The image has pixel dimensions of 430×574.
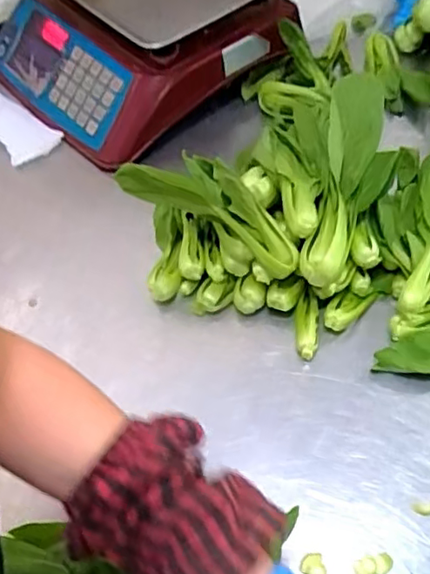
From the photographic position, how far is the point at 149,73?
0.772 metres

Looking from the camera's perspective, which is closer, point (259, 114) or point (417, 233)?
point (417, 233)

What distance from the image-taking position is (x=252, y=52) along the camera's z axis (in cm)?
83.7

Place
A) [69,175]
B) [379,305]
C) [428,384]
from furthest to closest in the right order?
1. [69,175]
2. [379,305]
3. [428,384]

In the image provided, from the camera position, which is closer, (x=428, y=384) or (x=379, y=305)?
(x=428, y=384)

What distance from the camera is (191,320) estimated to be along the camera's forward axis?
66.3 centimetres

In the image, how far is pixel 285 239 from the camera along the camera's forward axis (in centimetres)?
61.0

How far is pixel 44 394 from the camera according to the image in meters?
0.387

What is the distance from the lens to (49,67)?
86.4cm

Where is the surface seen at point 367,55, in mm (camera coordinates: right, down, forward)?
(212, -315, 854)

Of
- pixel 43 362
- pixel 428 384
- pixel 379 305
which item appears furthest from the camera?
pixel 379 305

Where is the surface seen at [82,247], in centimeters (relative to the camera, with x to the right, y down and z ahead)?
(-15.4, -4.3, 72.9)

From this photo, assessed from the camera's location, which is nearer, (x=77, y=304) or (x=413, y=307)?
(x=413, y=307)

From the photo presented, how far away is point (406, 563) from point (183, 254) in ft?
1.228

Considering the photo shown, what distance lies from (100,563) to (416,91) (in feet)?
2.229

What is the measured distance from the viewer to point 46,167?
79.5 cm

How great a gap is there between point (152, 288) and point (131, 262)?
0.065 m

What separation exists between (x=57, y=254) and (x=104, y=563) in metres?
0.376

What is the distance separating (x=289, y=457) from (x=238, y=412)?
2.73 inches

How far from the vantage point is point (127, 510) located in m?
0.356

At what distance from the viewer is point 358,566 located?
46.8cm

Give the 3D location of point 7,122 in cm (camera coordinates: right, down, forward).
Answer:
(-27.0, -21.2, 84.6)

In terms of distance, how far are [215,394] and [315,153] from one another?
0.275 m
